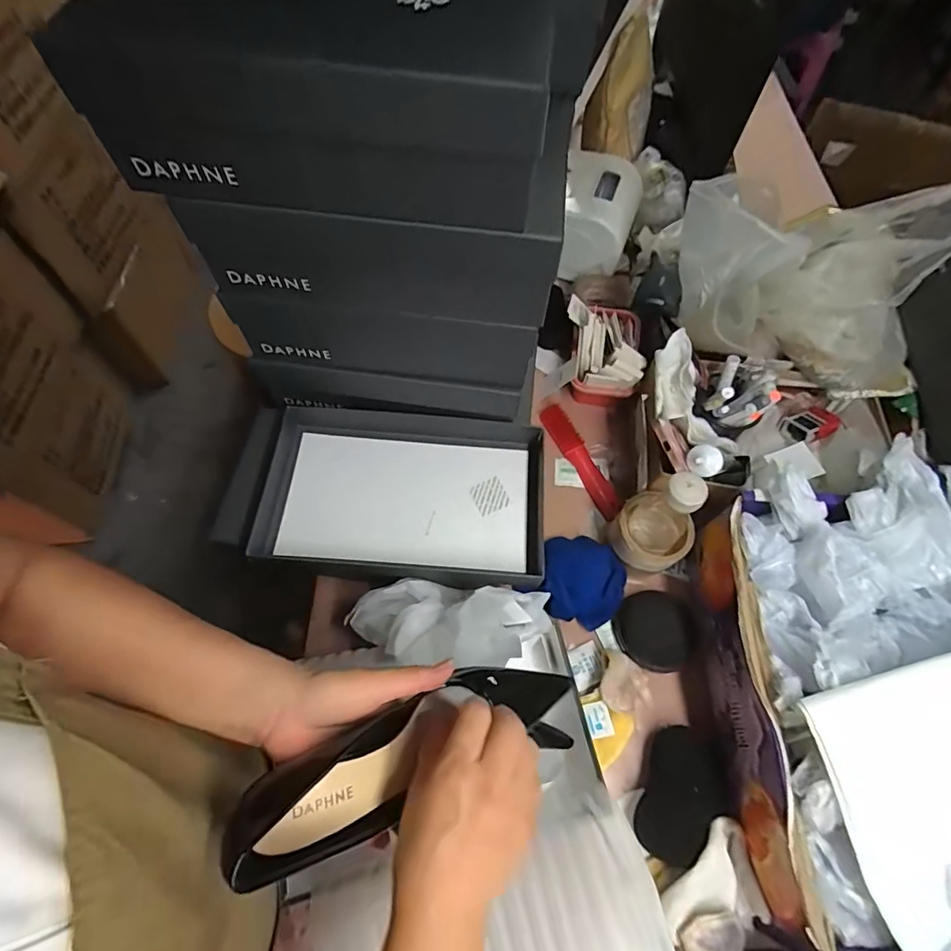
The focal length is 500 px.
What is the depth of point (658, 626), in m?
0.593
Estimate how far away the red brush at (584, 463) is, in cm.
72.9
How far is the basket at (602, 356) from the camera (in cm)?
75.5
